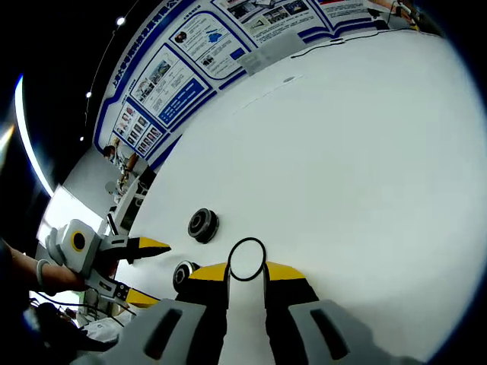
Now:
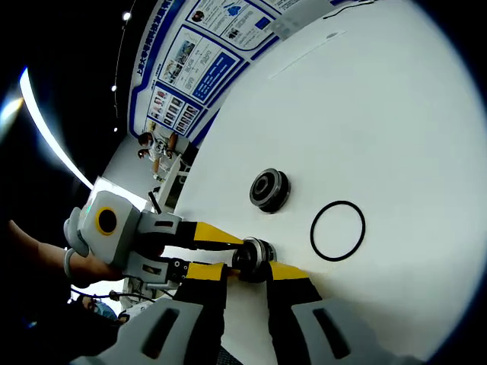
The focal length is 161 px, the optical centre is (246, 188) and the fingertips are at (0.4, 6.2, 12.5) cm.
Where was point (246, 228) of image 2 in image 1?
[183, 253]
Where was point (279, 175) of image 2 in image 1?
[209, 214]
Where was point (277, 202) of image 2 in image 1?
[207, 235]
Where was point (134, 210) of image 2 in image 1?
[96, 236]
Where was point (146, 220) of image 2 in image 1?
[105, 242]
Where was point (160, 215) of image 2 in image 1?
[116, 236]
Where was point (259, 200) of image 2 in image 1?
[194, 232]
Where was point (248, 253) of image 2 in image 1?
[183, 272]
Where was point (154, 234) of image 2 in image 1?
[111, 250]
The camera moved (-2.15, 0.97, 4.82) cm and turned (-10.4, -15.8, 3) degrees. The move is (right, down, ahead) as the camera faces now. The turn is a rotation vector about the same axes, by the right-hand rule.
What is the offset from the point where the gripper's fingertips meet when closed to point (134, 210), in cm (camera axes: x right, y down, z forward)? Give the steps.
In image 1: (96, 236)
Lens distortion: too large to triangulate
Estimated depth ≈ 15.1 cm
Right of the camera ≈ -12.8 cm
Down from the camera ≈ 2.5 cm
Offset = (right, down, depth) − fingertips = (-12.8, 2.5, 15.1) − (0.4, 6.2, 12.5) = (-13.2, -3.7, 2.6) cm
Between the fingers? no
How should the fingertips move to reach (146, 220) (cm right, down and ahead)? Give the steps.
In image 1: (105, 242)
Lens distortion: too large to triangulate
Estimated depth ≈ 16.1 cm
Right of the camera ≈ -11.8 cm
Down from the camera ≈ 3.8 cm
Offset = (right, down, depth) − fingertips = (-11.8, 3.8, 16.1) − (0.4, 6.2, 12.5) = (-12.2, -2.4, 3.6) cm
Between the fingers? no
